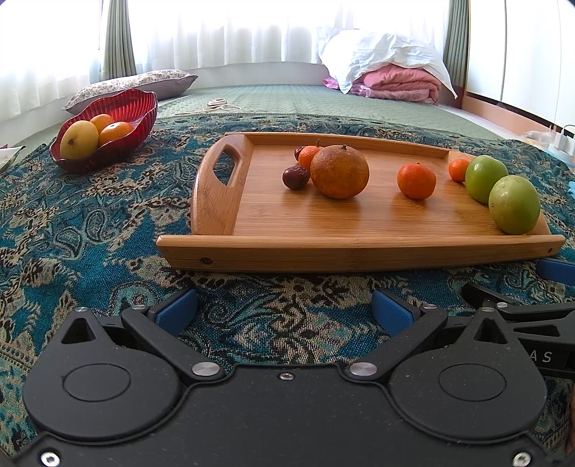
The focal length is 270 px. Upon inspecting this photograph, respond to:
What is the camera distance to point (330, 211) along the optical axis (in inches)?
8.83

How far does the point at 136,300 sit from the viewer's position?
13.8 centimetres

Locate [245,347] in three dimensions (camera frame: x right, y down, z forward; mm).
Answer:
(-20, 60, 122)

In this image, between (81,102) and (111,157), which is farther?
(81,102)

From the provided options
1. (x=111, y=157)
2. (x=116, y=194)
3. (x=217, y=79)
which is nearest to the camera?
(x=116, y=194)

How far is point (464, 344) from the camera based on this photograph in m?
0.06

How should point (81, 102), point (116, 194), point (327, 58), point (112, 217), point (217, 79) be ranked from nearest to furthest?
point (112, 217), point (116, 194), point (81, 102), point (327, 58), point (217, 79)

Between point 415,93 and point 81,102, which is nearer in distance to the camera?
point 81,102

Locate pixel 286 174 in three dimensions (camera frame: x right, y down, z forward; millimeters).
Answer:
(0, -48, 243)

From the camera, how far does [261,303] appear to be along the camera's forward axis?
14.7 cm

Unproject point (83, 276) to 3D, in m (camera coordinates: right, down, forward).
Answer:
(-0.141, 0.035, 0.145)

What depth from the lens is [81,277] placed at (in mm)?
144

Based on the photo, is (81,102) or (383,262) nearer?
(383,262)

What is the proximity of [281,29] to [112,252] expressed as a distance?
1.65 metres

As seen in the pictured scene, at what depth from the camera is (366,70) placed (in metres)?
1.15

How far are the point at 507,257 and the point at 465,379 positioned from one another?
18.8cm

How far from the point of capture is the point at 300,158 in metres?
0.28

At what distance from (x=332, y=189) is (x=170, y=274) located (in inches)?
5.67

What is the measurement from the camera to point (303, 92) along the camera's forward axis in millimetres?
1139

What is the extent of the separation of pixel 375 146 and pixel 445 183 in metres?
0.12

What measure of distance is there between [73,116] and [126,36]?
63.4cm

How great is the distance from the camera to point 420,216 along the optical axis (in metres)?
0.22
